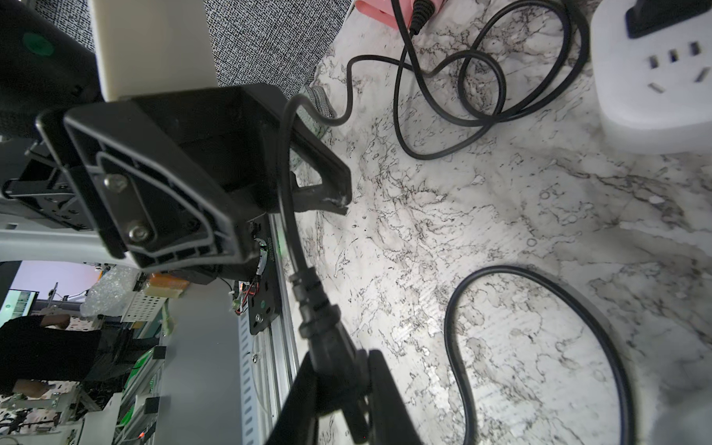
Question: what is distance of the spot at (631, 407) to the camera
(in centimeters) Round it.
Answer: It's about 13 cm away.

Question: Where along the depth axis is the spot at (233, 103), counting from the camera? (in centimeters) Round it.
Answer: 13 cm or so.

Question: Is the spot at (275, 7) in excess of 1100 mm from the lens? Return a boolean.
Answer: false

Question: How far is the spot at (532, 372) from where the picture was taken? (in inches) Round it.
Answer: It's roughly 6 in from the lens.

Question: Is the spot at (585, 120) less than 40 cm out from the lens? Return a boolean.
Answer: true

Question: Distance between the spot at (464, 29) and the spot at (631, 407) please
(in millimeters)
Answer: roughly 297 mm

